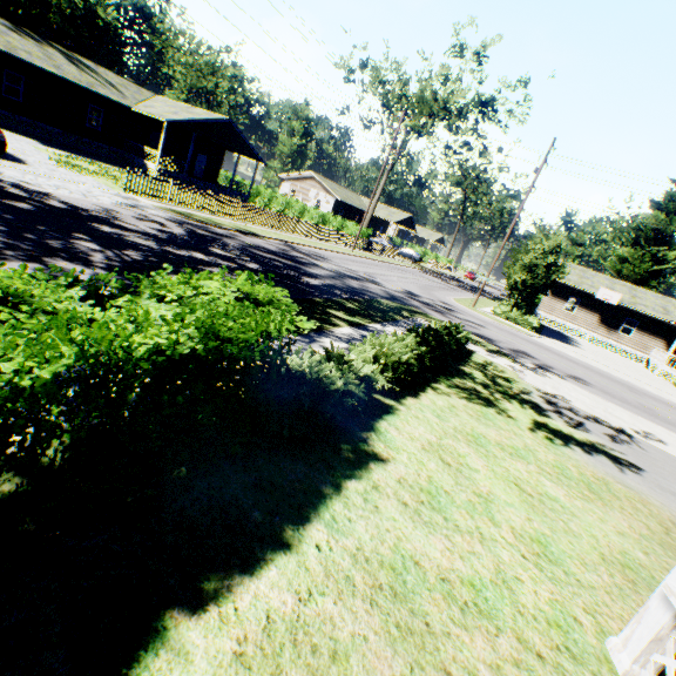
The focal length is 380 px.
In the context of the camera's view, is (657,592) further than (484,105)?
No

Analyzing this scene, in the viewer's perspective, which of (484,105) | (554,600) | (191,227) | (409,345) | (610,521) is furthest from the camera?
(484,105)

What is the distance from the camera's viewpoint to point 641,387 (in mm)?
20908

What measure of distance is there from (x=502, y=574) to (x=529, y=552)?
75cm

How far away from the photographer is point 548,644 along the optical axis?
351cm

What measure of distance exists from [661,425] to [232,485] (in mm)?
16478

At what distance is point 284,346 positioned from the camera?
13.2 feet

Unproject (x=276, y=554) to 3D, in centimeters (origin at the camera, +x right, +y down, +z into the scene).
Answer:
(-54, 191, 338)

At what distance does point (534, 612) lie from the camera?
3.81m

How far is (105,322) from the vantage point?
2405 millimetres

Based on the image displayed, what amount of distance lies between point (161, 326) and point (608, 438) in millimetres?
11647

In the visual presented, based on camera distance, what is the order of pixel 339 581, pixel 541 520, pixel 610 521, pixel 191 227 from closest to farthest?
pixel 339 581
pixel 541 520
pixel 610 521
pixel 191 227

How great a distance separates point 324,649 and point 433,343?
7.54 metres

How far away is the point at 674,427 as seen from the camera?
561 inches

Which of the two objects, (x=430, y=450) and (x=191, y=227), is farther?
(x=191, y=227)

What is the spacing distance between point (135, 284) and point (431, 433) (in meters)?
5.17

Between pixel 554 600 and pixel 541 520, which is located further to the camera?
pixel 541 520

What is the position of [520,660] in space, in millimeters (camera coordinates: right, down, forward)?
(1578, 2772, 3278)

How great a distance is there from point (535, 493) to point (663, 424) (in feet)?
40.7

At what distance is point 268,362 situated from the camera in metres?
4.50

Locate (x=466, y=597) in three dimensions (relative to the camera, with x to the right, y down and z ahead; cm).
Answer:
(125, 251, 367)

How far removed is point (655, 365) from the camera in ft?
100

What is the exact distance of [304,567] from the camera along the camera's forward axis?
3363 mm
